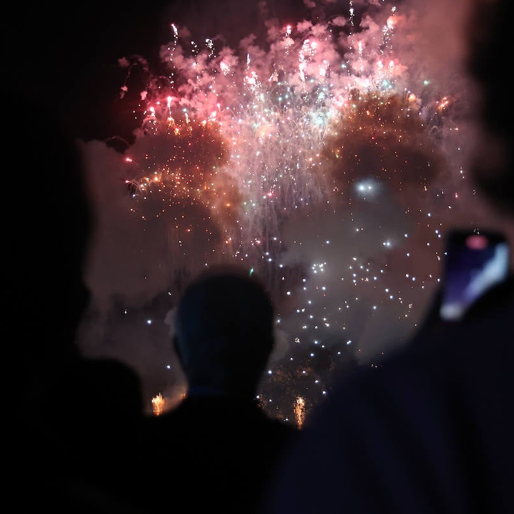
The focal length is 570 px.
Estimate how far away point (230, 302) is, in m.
0.87
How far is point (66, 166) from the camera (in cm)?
62.9
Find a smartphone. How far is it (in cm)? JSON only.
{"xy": [471, 269], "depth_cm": 71.3}
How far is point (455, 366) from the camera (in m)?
0.31
